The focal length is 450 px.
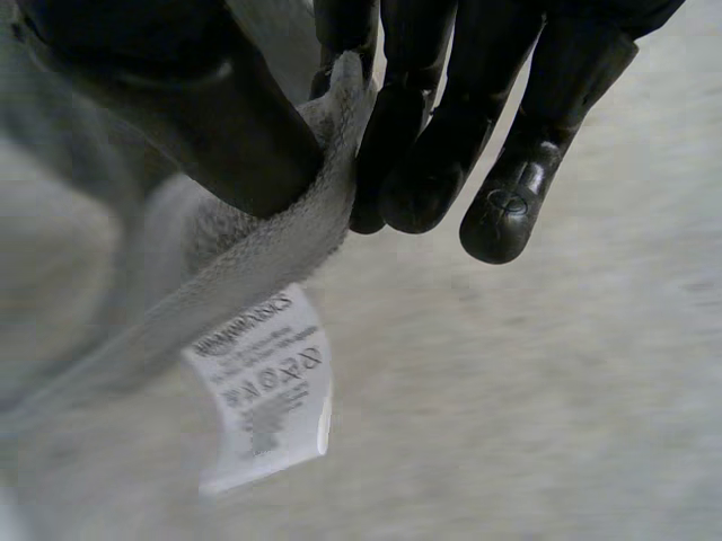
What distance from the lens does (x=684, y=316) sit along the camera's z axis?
34.6cm

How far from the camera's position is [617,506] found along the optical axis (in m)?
0.36

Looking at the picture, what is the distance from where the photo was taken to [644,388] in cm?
35.0

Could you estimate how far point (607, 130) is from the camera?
0.34 meters

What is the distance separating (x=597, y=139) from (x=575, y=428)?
0.748 feet

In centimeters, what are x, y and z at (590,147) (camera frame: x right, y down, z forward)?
(17.9, -9.2, 33.7)

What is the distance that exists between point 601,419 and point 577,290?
10.7cm

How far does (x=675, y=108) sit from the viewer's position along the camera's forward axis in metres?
0.33

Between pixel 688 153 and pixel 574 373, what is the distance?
190 mm

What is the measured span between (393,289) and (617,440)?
219 mm

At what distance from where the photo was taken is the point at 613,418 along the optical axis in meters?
0.35

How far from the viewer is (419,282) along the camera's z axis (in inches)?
13.44

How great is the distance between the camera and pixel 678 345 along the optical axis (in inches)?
13.67

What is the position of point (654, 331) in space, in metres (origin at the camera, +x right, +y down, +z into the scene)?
(0.235, 0.051, 0.348)

